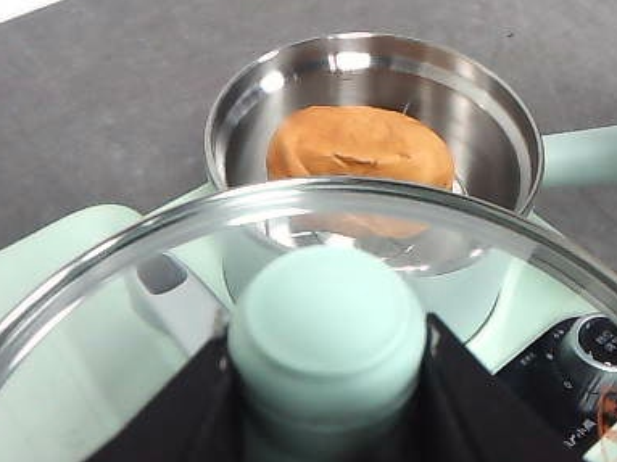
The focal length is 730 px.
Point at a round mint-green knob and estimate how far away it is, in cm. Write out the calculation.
Pixel: (326, 335)
Edge pixels: (229, 329), (419, 362)
Size in pixels = √((419 - 229)² + (362 - 329)²) = 193 px
Physical size ≈ 3.0 cm
Depth = focal length × physical size / size in pixels = 730 × 3.0 / 193 = 11.3 cm
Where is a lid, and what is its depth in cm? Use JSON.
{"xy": [103, 364], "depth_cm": 31.7}
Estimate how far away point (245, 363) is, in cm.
10.3
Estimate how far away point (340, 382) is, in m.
0.10
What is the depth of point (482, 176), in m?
0.35
